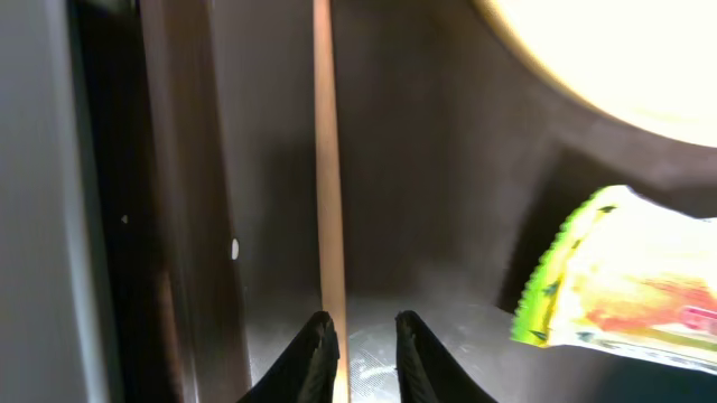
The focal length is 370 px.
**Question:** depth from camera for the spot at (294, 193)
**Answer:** 118 millimetres

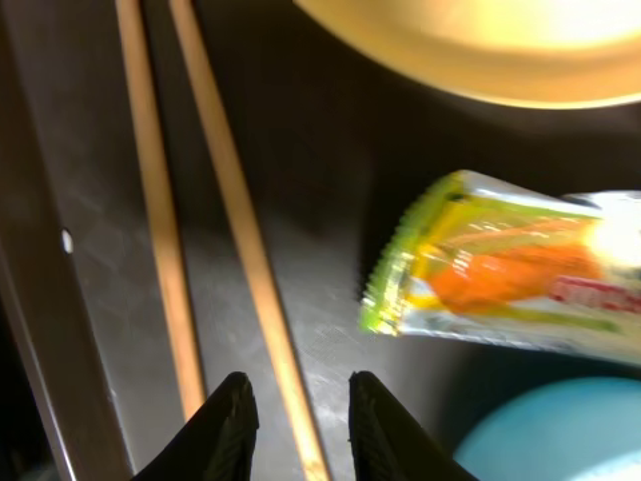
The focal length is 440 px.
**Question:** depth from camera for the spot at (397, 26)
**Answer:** 117 millimetres

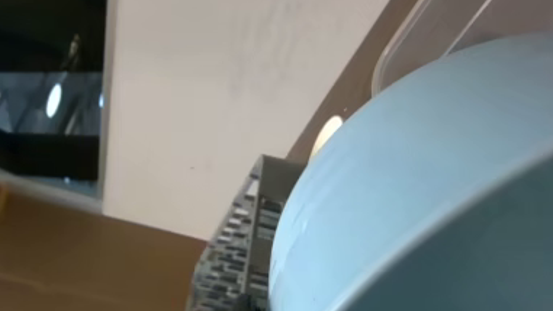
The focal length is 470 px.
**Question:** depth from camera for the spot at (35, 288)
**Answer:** 1228 millimetres

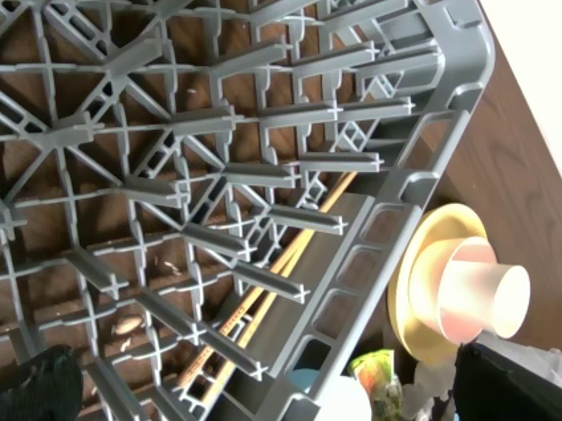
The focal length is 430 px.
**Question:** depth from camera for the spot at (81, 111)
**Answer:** 252 millimetres

